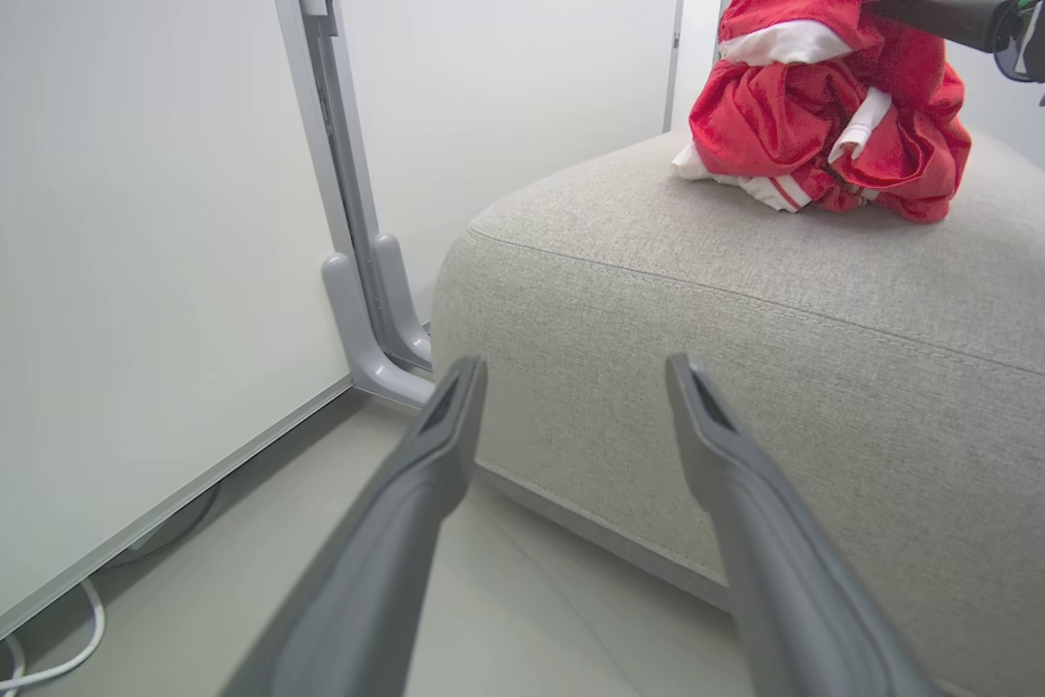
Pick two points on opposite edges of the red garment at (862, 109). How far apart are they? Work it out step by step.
Actual size ≈ 17.0 cm
Edge pixels: (716, 65), (970, 142)
Size in the image = sqrt((970 - 716)^2 + (142 - 65)^2) = 265 px
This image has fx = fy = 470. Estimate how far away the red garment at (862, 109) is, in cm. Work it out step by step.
Depth = focal length * actual size / size in the image = 470 * 17.0 / 265 = 30.2 cm
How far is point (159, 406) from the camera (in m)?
0.430
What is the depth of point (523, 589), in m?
0.474
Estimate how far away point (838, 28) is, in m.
0.246
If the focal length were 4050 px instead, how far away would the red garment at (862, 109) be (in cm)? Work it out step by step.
Depth = focal length * actual size / size in the image = 4050 * 17.0 / 265 = 259.8 cm
